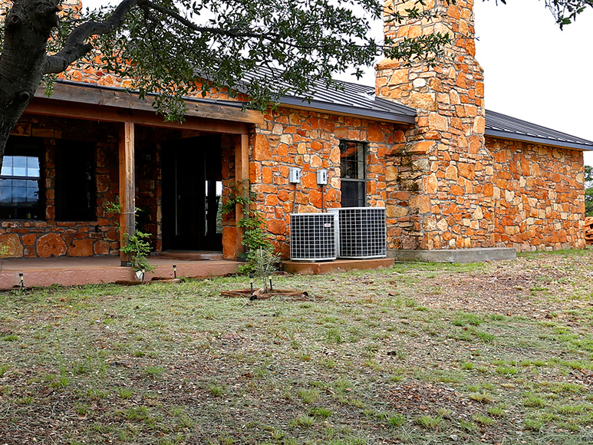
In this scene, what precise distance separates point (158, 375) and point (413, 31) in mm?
10417

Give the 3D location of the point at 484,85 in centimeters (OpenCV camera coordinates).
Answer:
(386, -295, 1555)

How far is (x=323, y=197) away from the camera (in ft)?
44.4

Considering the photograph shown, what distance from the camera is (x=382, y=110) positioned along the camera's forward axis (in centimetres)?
1421

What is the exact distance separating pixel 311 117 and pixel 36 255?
216 inches

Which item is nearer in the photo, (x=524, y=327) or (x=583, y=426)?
(x=583, y=426)

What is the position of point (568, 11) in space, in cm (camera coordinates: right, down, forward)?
(138, -111, 385)

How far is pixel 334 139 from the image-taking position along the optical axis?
539 inches

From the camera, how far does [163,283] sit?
33.8ft

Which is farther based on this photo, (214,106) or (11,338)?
(214,106)

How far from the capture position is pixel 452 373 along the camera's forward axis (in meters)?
5.73

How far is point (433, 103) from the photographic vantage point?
14.7 m

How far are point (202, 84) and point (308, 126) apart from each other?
732cm

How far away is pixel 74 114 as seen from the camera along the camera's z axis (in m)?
9.82

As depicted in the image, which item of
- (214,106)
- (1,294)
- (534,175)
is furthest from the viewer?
(534,175)

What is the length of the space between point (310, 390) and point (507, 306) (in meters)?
4.38

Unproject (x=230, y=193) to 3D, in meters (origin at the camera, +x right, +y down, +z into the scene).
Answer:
(-1.19, -0.52, 12.29)

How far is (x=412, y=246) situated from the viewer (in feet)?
48.4

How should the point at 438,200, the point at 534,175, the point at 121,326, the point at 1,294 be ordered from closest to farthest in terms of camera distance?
the point at 121,326 → the point at 1,294 → the point at 438,200 → the point at 534,175

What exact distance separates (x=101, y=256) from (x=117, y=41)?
7028mm

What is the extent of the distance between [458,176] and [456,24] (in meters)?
3.06

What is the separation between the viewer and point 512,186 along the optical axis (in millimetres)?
17187
